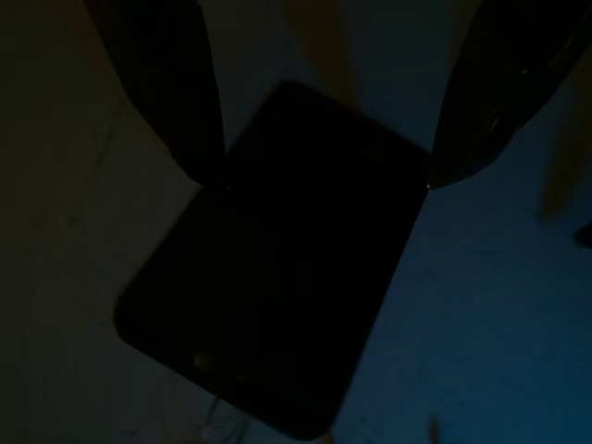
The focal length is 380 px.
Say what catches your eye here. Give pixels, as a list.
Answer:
- tag (277, 278)

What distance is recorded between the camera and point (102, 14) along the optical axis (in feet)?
0.192
